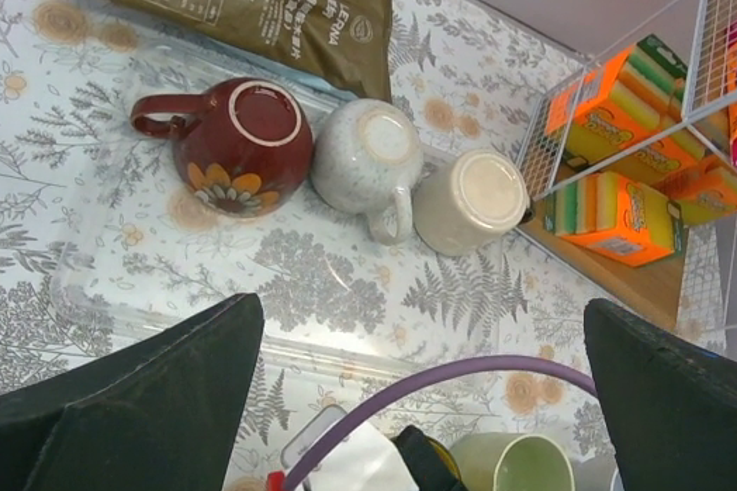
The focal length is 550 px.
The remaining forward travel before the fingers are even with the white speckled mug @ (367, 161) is 26 centimetres.
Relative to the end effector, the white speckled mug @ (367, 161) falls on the left.
